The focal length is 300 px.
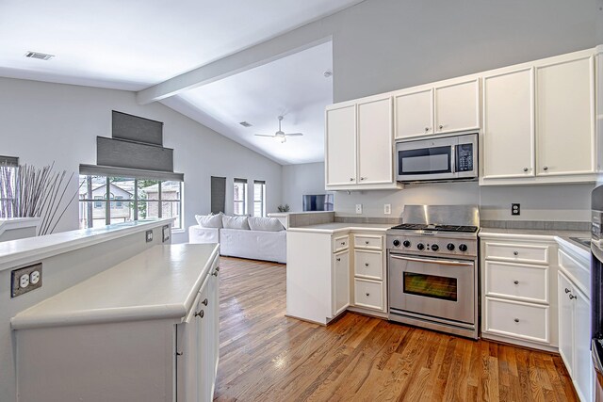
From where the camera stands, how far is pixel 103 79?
532 centimetres

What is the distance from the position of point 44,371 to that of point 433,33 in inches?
150

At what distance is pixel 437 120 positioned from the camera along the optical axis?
277cm

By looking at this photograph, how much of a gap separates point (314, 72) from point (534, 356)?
4.70m

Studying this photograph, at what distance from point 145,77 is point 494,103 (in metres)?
5.47

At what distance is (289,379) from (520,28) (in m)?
3.48

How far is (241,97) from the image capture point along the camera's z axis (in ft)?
20.7

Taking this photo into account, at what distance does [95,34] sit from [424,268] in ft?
14.9

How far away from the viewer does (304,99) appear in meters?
6.08

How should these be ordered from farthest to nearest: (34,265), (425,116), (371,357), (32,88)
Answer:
(32,88), (425,116), (371,357), (34,265)

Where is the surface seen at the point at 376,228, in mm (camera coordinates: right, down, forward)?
(736, 268, 2934)

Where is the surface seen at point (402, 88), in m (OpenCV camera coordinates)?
(1.07, -1.18, 3.14)

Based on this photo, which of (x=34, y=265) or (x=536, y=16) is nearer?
(x=34, y=265)

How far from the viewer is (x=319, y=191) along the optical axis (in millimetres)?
10312

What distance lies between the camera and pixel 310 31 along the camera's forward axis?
151 inches

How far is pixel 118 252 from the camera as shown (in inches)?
63.1

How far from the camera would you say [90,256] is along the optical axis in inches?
52.3

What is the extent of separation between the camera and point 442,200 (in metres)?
3.03

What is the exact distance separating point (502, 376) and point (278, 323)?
1.79 m

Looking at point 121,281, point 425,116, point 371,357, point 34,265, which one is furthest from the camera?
point 425,116

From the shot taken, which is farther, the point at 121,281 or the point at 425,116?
the point at 425,116

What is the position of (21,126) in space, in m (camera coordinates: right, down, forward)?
(-4.56, -1.21, 4.86)

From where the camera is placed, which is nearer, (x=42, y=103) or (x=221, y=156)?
(x=42, y=103)
